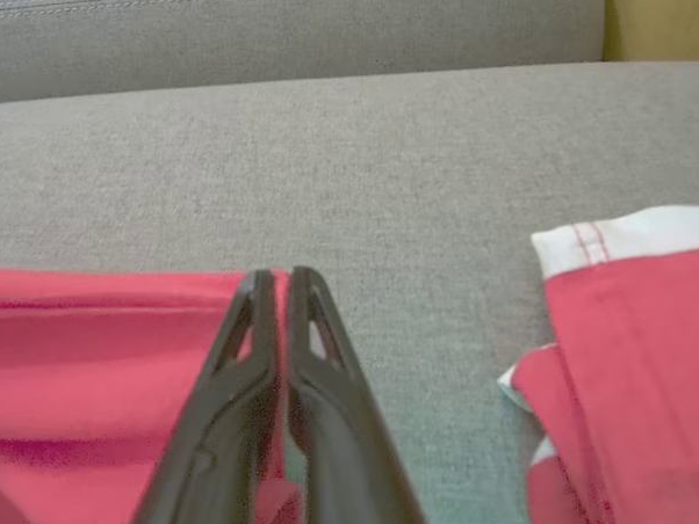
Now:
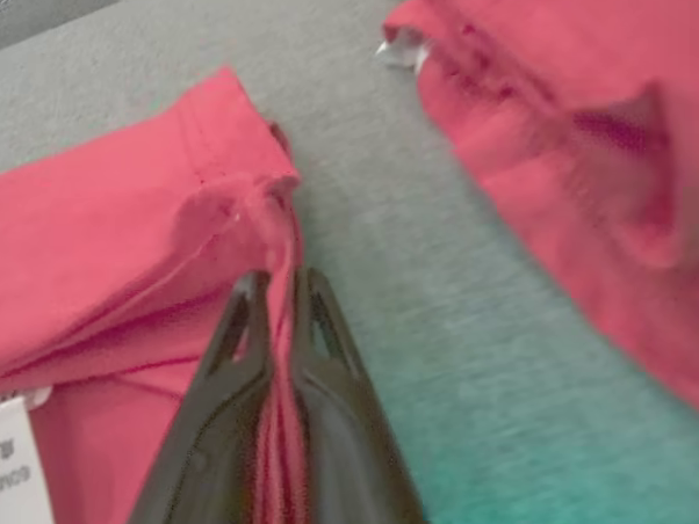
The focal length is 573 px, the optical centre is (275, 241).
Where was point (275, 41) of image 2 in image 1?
[391, 285]
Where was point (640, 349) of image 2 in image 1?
out of view
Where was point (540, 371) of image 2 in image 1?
out of view
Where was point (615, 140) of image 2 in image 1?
out of view
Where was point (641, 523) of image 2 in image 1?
out of view
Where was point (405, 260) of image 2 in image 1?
out of view
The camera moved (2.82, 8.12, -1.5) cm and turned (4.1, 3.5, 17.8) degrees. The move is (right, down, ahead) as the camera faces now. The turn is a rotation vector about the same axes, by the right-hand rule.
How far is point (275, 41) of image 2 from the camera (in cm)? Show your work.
Same point in image 1: (391, 285)
Lens distortion: small
With the camera's turn undone = (391, 285) rotated by (-4.1, -3.5, -17.8) degrees = (370, 293)
Shift in y = 293 − 41 = 252 px
Pixels from centre = 293 − 241 = 52 px
Depth = (focal length × move down − pixels from centre × move ahead) ÷ shift = (573 × 8.12 − 52 × (-1.5)) ÷ 252 = (4652.76 − (-78)) ÷ 252 = 4730.76 ÷ 252 = 18.8 cm
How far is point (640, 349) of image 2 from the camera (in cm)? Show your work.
Same point in image 1: out of view, so can't triangulate
Estimated depth ≈ 9.4 cm
